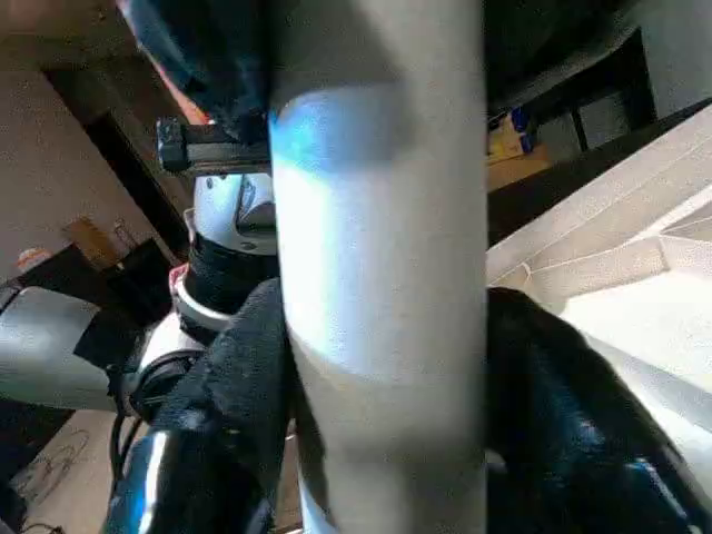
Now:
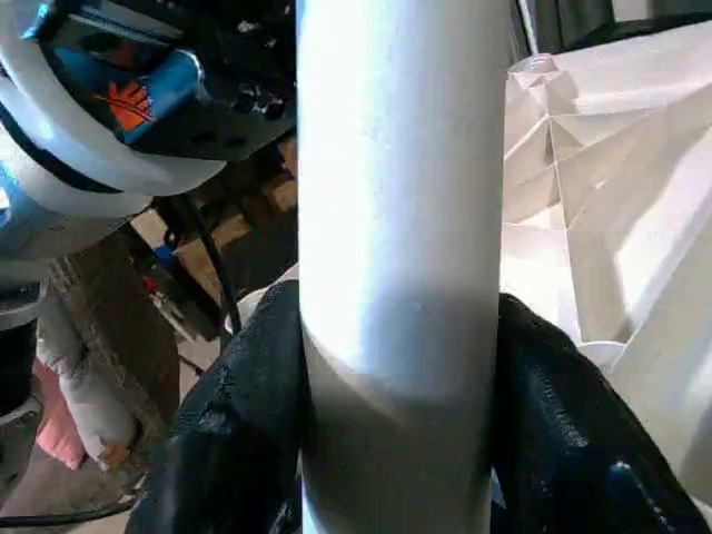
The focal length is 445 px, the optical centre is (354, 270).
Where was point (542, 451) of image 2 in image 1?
on the gripper
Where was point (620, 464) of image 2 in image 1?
on the gripper
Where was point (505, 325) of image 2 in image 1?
on the gripper
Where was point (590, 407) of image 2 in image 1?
on the gripper
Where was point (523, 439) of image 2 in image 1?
on the gripper
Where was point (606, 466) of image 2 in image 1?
on the gripper
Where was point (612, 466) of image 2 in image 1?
on the gripper
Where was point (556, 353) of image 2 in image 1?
on the gripper
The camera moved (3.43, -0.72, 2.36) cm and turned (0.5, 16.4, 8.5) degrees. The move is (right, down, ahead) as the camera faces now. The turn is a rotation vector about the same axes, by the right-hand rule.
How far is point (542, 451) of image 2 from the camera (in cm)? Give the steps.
Same point in image 1: it moves with the camera, so can't triangulate
Depth ≈ 6.8 cm
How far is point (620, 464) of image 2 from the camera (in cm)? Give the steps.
Same point in image 1: it moves with the camera, so can't triangulate
Depth ≈ 5.7 cm
